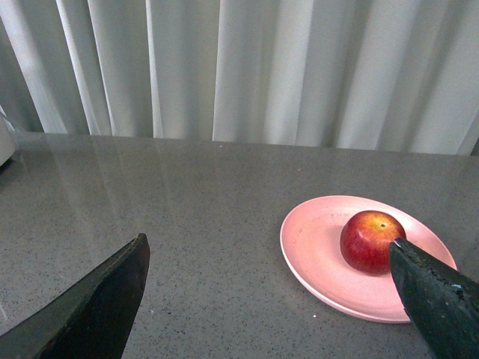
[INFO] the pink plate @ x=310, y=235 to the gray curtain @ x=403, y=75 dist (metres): 0.416
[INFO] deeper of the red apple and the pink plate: pink plate
